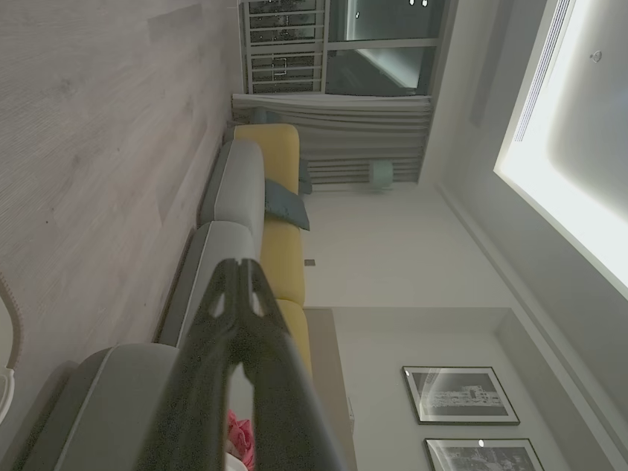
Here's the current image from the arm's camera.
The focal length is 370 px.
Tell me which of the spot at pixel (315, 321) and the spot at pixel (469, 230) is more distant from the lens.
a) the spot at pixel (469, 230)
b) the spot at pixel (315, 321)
a) the spot at pixel (469, 230)
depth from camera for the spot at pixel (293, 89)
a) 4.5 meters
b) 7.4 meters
a) 4.5 meters
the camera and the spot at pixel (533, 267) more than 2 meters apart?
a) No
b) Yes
b) Yes
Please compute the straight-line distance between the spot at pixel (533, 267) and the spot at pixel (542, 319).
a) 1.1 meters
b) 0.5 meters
b) 0.5 meters
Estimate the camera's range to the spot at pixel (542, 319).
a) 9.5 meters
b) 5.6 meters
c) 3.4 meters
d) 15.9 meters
c) 3.4 meters
